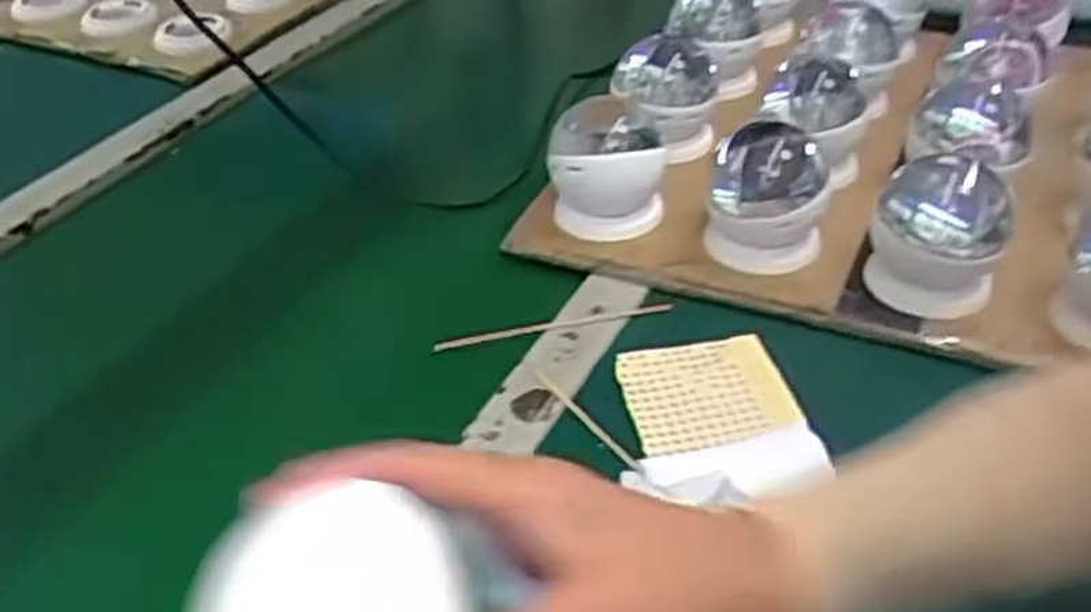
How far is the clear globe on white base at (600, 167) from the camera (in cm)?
69.6
